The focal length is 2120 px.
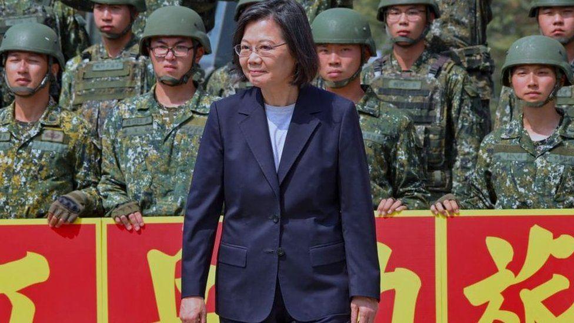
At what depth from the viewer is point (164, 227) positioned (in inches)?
536

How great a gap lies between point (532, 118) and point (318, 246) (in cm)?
551

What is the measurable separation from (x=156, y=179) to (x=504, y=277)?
262 centimetres

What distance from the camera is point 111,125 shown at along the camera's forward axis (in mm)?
14950

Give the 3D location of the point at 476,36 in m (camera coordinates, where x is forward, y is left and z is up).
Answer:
(19.47, -1.74, 1.14)

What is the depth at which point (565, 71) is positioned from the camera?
15249 mm

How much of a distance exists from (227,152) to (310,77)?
53 centimetres

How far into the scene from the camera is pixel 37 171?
577 inches

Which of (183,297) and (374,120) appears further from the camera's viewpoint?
(374,120)

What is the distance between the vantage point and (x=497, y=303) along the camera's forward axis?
523 inches

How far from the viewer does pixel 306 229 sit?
9.49 meters

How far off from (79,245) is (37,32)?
8.42 feet

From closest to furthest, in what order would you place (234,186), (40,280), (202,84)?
(234,186) < (40,280) < (202,84)

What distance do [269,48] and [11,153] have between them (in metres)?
5.52

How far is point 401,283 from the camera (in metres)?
13.5

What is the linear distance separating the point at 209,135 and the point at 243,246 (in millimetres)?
541

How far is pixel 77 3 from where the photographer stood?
65.9 feet

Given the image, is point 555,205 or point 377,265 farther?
point 555,205

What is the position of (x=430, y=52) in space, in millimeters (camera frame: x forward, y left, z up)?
(17864, -1205, 915)

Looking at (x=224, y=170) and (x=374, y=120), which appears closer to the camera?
(x=224, y=170)

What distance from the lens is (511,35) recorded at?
41895mm

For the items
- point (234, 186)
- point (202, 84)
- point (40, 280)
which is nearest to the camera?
point (234, 186)

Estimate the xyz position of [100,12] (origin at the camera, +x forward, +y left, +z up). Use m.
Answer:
(18.33, 1.61, 1.28)
